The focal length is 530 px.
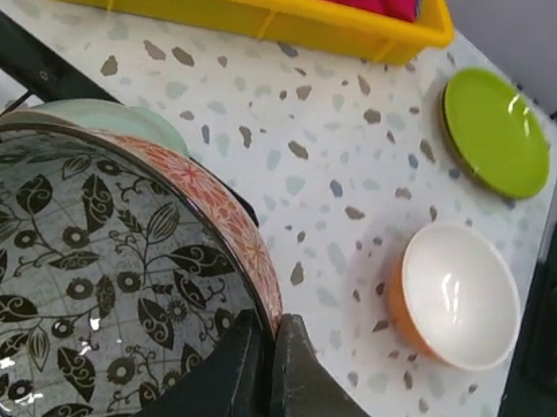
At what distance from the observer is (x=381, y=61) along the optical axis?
529 millimetres

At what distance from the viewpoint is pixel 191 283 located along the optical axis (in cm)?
17.1

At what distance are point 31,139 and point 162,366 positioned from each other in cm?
8.2

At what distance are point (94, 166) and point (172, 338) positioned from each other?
0.06m

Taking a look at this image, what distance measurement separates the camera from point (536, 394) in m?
0.45

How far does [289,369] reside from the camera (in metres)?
0.10

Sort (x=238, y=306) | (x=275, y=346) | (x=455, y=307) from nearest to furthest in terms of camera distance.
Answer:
(x=275, y=346) < (x=238, y=306) < (x=455, y=307)

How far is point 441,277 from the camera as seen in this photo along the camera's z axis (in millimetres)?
456

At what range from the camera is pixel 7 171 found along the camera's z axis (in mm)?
155

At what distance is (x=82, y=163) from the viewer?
16.0cm

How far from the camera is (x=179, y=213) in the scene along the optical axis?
0.538ft

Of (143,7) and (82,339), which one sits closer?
(82,339)

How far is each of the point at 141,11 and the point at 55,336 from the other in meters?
0.32

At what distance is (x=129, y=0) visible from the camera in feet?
1.33

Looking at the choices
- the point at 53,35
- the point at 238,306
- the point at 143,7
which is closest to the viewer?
the point at 238,306

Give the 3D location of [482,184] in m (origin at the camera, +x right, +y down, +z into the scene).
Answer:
(0.210, -0.024, 0.534)

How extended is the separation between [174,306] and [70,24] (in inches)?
11.97

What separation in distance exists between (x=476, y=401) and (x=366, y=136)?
0.25m

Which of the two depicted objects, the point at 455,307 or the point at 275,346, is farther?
the point at 455,307

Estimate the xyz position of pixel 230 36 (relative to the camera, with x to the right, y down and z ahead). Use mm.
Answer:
(-41, -147, 462)

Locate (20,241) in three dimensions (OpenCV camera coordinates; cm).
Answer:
(-8.2, 1.1, 16.9)

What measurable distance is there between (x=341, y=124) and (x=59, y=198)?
1.131 ft

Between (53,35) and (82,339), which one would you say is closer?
(82,339)
